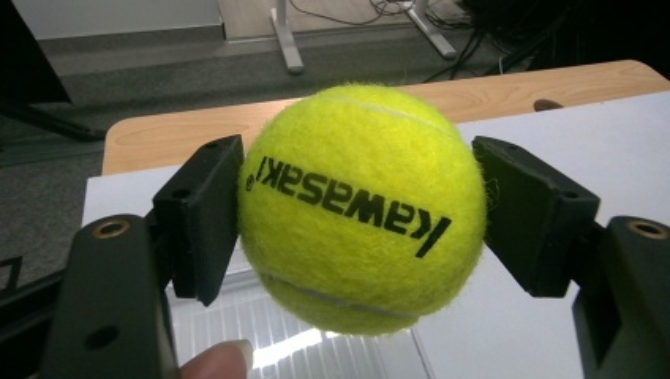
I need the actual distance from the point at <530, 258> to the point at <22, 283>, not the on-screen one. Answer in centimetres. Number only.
118.9
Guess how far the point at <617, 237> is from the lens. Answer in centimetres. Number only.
6.9
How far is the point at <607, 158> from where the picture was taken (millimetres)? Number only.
389
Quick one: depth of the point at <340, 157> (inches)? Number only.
3.2
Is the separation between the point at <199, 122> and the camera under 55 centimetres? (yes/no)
yes
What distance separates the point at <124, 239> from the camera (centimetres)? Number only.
7.1
